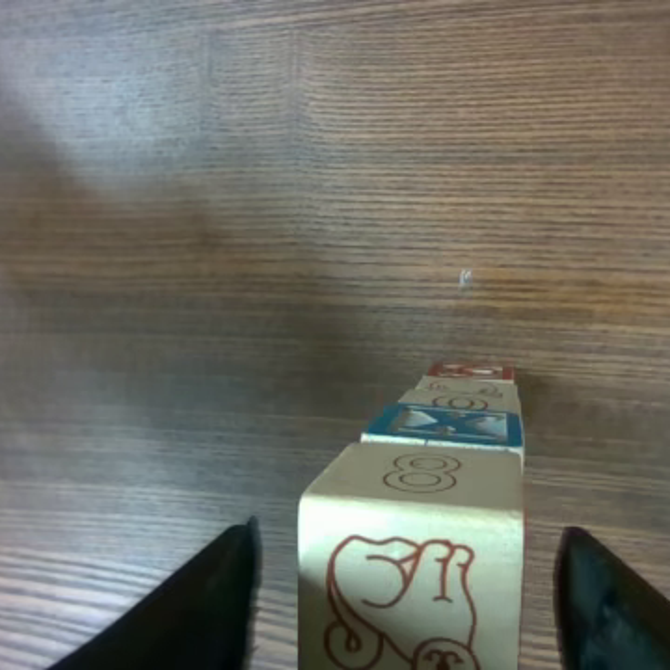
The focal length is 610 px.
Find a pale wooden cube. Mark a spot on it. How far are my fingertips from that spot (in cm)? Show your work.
Where the fingertips would meet: at (405, 555), depth ≈ 9.5 cm
Pale wooden cube: at (410, 518), depth ≈ 7.9 cm
Ahead = object depth - fingertip depth = 7.9 - 9.5 = -1.6 cm
Right of the fingertips ≈ 0.1 cm
Down from the fingertips ≈ -1.1 cm
Total distance = √(ahead² + right² + down²) = √((-1.6)² + 0.1² + (-1.1)²) = 1.9 cm
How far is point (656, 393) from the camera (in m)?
0.217
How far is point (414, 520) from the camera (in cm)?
7.9
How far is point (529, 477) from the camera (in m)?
0.227
